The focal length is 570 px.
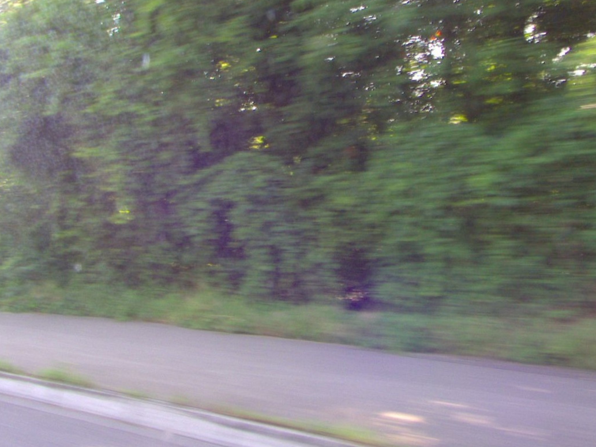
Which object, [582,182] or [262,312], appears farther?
[262,312]

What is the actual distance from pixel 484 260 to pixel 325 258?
263 cm

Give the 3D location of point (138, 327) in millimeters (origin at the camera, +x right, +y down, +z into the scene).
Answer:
(-2394, 1497, 8269)

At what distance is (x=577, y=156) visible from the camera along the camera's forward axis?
6888 millimetres

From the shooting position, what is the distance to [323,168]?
418 inches

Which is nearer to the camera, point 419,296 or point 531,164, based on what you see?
point 531,164

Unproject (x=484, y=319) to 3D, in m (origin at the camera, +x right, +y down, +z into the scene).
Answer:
(2.25, 1.12, 7.07)

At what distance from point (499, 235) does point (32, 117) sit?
8541 mm

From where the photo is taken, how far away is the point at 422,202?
25.8 ft

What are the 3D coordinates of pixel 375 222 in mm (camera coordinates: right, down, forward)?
(1119, -4, 8474)

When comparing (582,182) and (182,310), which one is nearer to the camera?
(582,182)

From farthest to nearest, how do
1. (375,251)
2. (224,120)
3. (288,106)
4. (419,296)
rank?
(288,106)
(224,120)
(375,251)
(419,296)

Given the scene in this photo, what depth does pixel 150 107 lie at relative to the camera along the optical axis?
9.26 meters

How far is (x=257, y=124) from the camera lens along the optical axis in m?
10.5

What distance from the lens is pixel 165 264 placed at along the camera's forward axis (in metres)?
10.3

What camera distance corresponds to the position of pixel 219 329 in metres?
8.05

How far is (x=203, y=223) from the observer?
990 centimetres

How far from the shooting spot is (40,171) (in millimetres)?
10304

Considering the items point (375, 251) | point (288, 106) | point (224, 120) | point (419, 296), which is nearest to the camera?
point (419, 296)

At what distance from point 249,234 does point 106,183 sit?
2578 millimetres

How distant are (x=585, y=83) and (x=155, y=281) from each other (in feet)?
24.0

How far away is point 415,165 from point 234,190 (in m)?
2.92

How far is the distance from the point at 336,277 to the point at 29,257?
6710 millimetres
